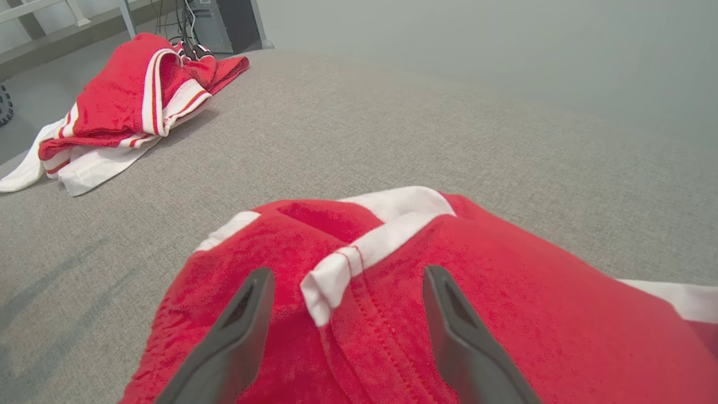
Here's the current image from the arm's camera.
Question: camera to the spot at (x=104, y=356) longer than camera to the spot at (x=566, y=50)?
Answer: No

Question: Give the 3D distance separating the spot at (x=104, y=356) and the spot at (x=426, y=124). In inches, please. Answer in a sentence.
Answer: As the crow flies, the spot at (x=104, y=356) to the spot at (x=426, y=124) is 11in.

Question: Estimate the distance from the camera to the spot at (x=426, y=124). In inches, please. Answer in a sentence.
Answer: The camera sees the spot at (x=426, y=124) at a depth of 12in.

Question: How far is the spot at (x=12, y=221) from the spot at (x=681, y=199) (inches)? Tell me briefly.
Answer: Straight-line distance, the spot at (x=12, y=221) to the spot at (x=681, y=199): 19in.

Question: Which one is closer up, the spot at (x=525, y=68) or the spot at (x=662, y=243)? Answer in a sentence.
Answer: Between the spot at (x=525, y=68) and the spot at (x=662, y=243), the one closer to the camera is the spot at (x=662, y=243).

